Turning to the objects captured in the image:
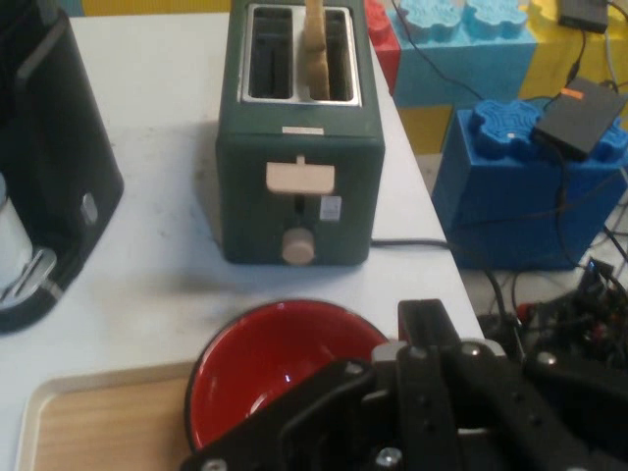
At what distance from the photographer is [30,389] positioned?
442mm

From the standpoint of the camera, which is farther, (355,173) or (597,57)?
(597,57)

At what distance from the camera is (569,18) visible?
4.097 feet

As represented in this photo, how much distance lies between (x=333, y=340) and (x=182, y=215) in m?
0.22

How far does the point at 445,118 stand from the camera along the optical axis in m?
1.41

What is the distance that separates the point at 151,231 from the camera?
57.0 cm

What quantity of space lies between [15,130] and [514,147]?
2.709 feet

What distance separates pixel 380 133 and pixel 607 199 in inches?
32.15

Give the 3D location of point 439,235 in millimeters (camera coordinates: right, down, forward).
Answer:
(123, 0, 589)

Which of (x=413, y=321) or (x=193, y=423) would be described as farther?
(x=193, y=423)

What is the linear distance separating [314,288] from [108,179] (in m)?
0.22

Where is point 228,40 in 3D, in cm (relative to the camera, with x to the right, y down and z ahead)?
(-7.4, -16.7, 51.3)

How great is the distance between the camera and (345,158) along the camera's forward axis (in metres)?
0.45

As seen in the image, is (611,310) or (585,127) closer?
(611,310)

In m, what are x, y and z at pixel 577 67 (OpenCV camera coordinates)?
(0.580, -0.371, 1.324)

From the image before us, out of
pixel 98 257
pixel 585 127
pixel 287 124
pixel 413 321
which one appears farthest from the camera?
pixel 585 127

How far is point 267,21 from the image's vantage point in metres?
0.55

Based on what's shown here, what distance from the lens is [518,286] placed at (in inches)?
48.83

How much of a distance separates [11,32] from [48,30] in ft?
0.15

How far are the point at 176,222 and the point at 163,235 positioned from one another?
0.068 feet

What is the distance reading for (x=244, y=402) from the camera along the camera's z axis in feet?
1.44

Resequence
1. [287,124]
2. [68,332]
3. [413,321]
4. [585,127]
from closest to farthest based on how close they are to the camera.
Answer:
[413,321] → [287,124] → [68,332] → [585,127]

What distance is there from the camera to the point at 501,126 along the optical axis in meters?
1.04
